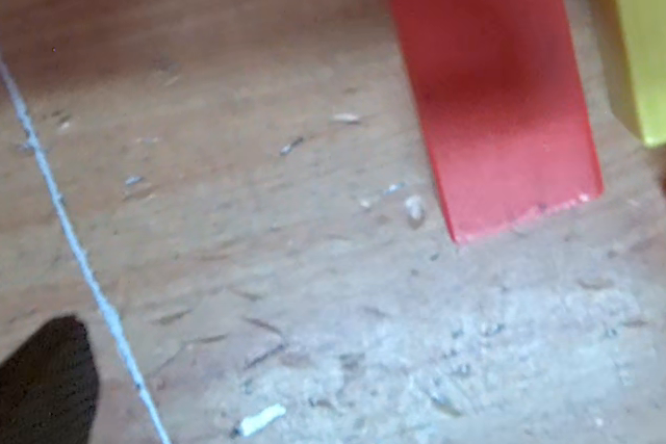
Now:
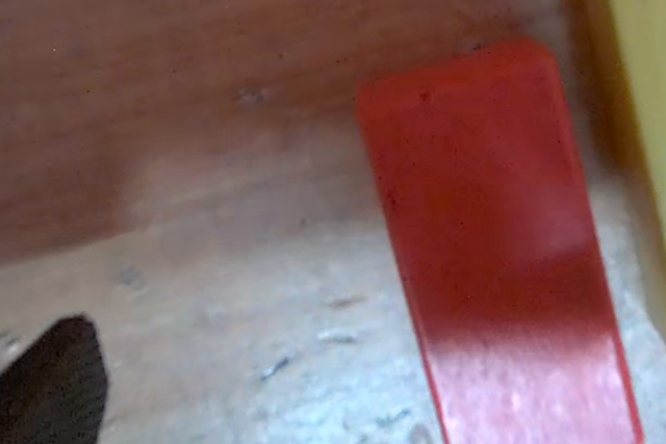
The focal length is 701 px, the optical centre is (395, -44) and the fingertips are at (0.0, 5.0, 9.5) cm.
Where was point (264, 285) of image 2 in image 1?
[283, 73]
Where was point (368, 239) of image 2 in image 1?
[372, 34]
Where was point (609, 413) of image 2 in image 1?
[577, 169]
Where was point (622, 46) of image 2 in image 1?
out of view
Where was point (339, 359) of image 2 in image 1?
[347, 138]
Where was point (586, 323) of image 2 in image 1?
[558, 98]
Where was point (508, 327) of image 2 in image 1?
[492, 101]
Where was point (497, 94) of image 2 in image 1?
out of view
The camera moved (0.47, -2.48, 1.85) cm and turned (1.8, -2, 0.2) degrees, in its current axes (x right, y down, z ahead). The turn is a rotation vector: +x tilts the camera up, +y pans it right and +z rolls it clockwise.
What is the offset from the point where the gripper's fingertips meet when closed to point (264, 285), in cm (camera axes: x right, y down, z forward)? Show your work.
Same point in image 1: (283, 73)
Lens distortion: small
With the camera's turn undone = (283, 73) rotated by (-1.8, 2, -0.2) degrees = (308, 95)
Shift in y = 95 - 285 = -190 px
Pixels from centre = 95 - (-44) = 139 px
Depth = (focal length * move down - pixels from centre * move ahead) / shift = (701 * (-2.48) - 139 * 1.85) / (-190) = (-1738.48 - 257.15) / (-190) = -1995.63 / (-190) = 10.5 cm
Right of the camera ~ -2.0 cm
Down from the camera ~ 4.6 cm
From the fingertips = (right, down, depth) - fingertips = (-2.0, 4.6, 10.5) - (0.0, 5.0, 9.5) = (-2.0, -0.4, 1.0) cm
If I closed now, would that point be between the fingertips? maybe
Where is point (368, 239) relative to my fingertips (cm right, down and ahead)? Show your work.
Same point in image 1: (372, 34)
Lens distortion: small
With the camera's turn undone = (372, 34) rotated by (-1.8, 2, -0.2) degrees = (397, 56)
Shift in y = 56 - 239 = -183 px
Pixels from centre = 56 - (-44) = 100 px
Depth = (focal length * move down - pixels from centre * move ahead) / shift = (701 * (-2.48) - 100 * 1.85) / (-183) = (-1738.48 - 185) / (-183) = -1923.48 / (-183) = 10.5 cm
Right of the camera ~ -0.4 cm
Down from the camera ~ 4.0 cm
From the fingertips = (right, down, depth) - fingertips = (-0.4, 4.0, 10.5) - (0.0, 5.0, 9.5) = (-0.4, -1.0, 1.0) cm
If I closed now, would that point be between the fingertips? maybe
